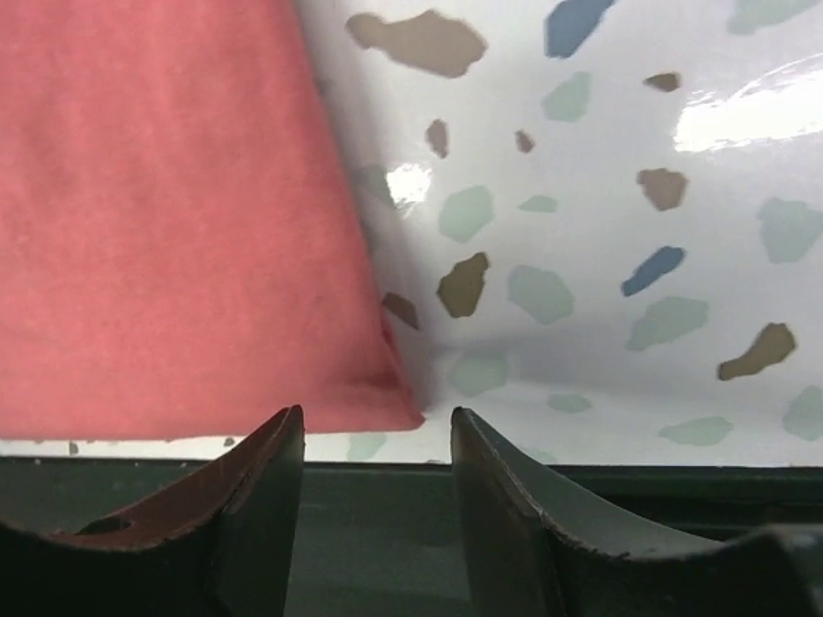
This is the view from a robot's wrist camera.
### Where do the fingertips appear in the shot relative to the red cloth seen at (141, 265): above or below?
below

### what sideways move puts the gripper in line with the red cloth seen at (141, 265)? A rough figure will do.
left 7 centimetres

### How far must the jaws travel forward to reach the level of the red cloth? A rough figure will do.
4 centimetres

